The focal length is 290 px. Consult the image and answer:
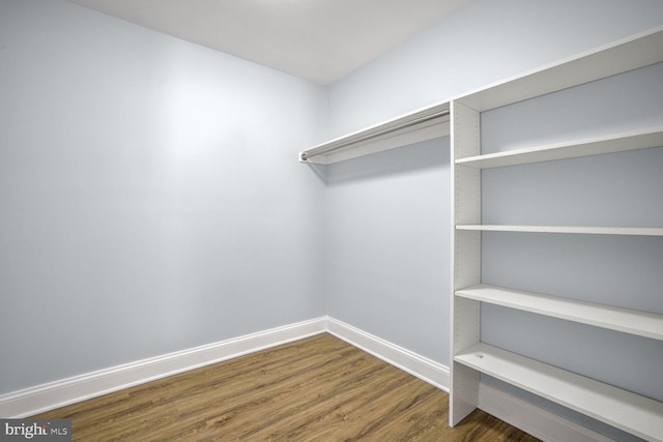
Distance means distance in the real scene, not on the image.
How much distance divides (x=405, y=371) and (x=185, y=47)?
10.3 feet

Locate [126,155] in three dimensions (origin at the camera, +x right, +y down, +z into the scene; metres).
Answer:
(-1.49, -0.48, 2.11)

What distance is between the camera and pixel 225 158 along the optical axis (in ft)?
8.33

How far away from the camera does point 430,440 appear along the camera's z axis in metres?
1.59

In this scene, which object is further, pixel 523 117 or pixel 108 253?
pixel 108 253

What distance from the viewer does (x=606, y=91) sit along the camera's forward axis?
1.40 m

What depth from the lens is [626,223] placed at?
135cm

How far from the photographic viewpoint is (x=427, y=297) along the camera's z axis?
7.28 feet

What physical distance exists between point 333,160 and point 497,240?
1.80 meters

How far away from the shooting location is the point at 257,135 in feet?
8.91

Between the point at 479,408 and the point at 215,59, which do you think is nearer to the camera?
the point at 479,408

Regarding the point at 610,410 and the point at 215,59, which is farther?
the point at 215,59

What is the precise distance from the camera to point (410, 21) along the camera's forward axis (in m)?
2.12

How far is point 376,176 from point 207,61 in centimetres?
175

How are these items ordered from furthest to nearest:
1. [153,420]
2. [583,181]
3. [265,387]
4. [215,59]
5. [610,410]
[215,59], [265,387], [153,420], [583,181], [610,410]

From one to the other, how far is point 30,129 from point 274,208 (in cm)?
172

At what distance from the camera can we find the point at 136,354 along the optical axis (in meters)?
2.15

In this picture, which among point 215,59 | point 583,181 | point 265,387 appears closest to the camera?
point 583,181

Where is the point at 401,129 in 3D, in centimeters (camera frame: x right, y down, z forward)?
(56, -73, 231)

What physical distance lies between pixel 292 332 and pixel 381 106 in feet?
7.58

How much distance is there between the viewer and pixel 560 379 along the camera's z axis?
4.78 feet

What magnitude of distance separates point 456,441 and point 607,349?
90 cm

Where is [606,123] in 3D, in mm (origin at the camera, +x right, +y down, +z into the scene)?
(1339, -474, 1410)
